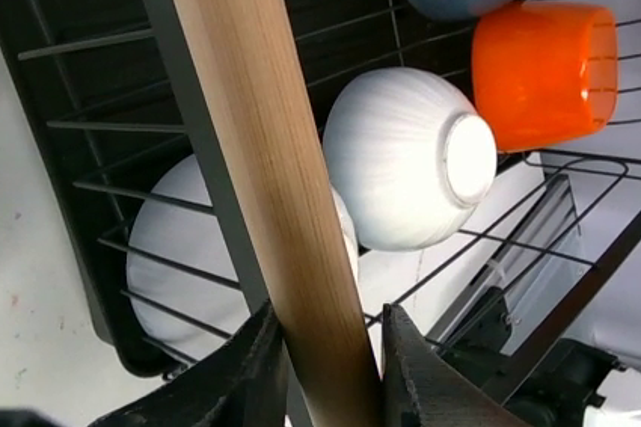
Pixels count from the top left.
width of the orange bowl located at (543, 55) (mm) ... 103
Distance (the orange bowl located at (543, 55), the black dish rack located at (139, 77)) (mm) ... 257
